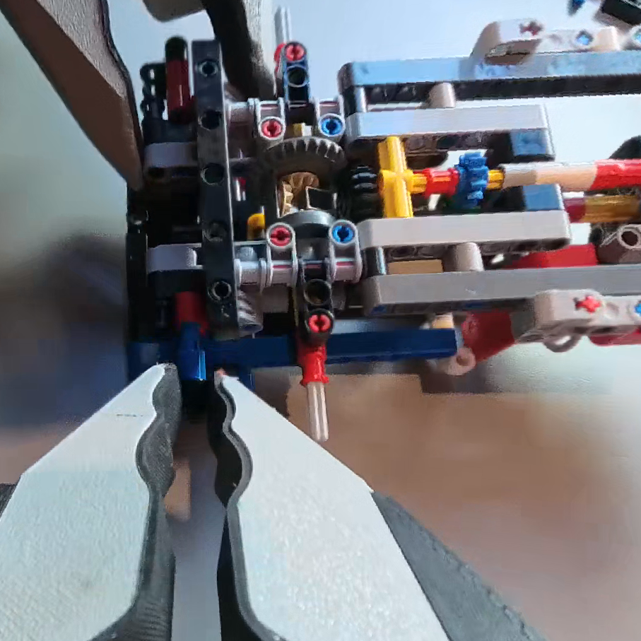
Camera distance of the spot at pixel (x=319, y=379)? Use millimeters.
151
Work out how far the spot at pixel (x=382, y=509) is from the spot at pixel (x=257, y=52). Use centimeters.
13.1
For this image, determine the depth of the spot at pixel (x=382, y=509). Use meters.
0.092
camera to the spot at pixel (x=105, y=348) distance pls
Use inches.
7.1
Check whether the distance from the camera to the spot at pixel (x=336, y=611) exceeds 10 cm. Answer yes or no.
no
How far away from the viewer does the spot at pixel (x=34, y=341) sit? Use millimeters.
173
